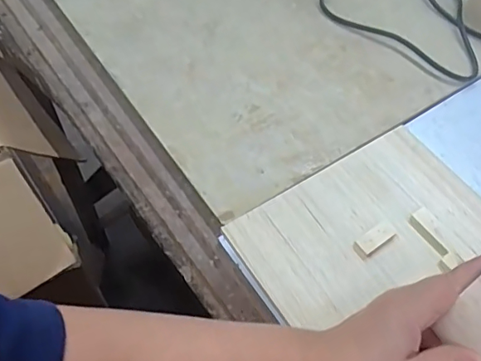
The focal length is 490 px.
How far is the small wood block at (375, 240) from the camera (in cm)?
40.6
